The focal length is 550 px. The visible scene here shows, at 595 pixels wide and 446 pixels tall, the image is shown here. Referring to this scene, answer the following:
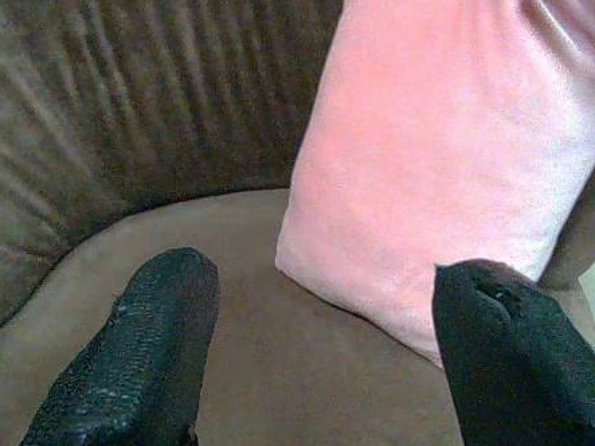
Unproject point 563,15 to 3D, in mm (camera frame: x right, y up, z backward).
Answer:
(195, 152, -409)

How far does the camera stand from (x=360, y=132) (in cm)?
49.4

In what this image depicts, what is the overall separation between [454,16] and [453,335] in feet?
1.307

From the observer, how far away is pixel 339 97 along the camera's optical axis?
1.653 ft

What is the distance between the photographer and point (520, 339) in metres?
0.073

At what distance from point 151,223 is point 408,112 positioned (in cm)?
41.0

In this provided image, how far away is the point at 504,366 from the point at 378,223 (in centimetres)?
43.2

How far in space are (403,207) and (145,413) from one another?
44.5cm

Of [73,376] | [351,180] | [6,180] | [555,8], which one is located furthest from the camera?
[6,180]

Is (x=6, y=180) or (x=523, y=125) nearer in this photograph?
(x=523, y=125)

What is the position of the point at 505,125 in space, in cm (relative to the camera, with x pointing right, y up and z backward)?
(16.4, 7.7, -43.8)

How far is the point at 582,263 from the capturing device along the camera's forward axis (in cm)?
57.9

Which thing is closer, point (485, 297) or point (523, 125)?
point (485, 297)

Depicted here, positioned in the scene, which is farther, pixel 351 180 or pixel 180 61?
pixel 180 61

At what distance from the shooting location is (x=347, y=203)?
515 millimetres

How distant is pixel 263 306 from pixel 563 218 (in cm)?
30.7

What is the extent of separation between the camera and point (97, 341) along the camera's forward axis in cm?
7.1

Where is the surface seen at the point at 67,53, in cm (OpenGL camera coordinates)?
(-26.6, 19.7, -62.8)

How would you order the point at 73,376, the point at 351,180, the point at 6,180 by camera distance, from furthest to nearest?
the point at 6,180
the point at 351,180
the point at 73,376

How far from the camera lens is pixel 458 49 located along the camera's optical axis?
43.7cm

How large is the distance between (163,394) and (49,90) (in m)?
0.657

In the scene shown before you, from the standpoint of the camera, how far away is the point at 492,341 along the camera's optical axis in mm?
78

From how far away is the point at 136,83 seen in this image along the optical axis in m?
0.655
